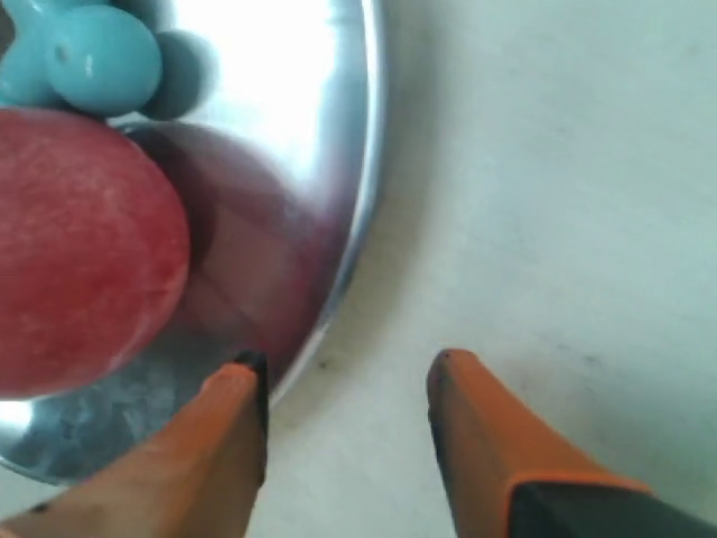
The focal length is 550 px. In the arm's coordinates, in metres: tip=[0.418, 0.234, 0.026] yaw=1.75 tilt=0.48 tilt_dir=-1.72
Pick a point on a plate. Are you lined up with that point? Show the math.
Plate: at (262, 122)
Where the gripper would land: (420, 329)
Error right in the image: about -0.050 m
Error up in the image: about 0.057 m
Image right, in the arm's axes = (cos(yaw), sin(yaw)) = (cos(1.75), sin(1.75)) = (-0.178, 0.984)
Image up, in the arm's axes = (-sin(yaw), cos(yaw)) = (-0.984, -0.178)
Move = error right * image right + error up * image up = -0.050 * (-0.178, 0.984) + 0.057 * (-0.984, -0.178) = (-0.047, -0.059) m
New position = tip + move = (0.418, 0.234) + (-0.047, -0.059) = (0.371, 0.175) m
Length of the move = sqrt((-0.047)^2 + (-0.059)^2) = 0.075 m
Lined up (within 0.02 m)? 0.075 >= 0.02, so no
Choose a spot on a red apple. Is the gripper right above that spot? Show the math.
Red apple: at (95, 234)
Where the gripper would land: (420, 329)
Error right in the image: about -0.068 m
Error up in the image: about 0.029 m
Image right, in the arm's axes = (cos(yaw), sin(yaw)) = (cos(1.75), sin(1.75)) = (-0.178, 0.984)
Image up, in the arm's axes = (-sin(yaw), cos(yaw)) = (-0.984, -0.178)
Move = error right * image right + error up * image up = -0.068 * (-0.178, 0.984) + 0.029 * (-0.984, -0.178) = (-0.016, -0.072) m
New position = tip + move = (0.418, 0.234) + (-0.016, -0.072) = (0.402, 0.162) m
Length of the move = sqrt((-0.016)^2 + (-0.072)^2) = 0.074 m
Lined up (within 0.02 m)? 0.074 >= 0.02, so no
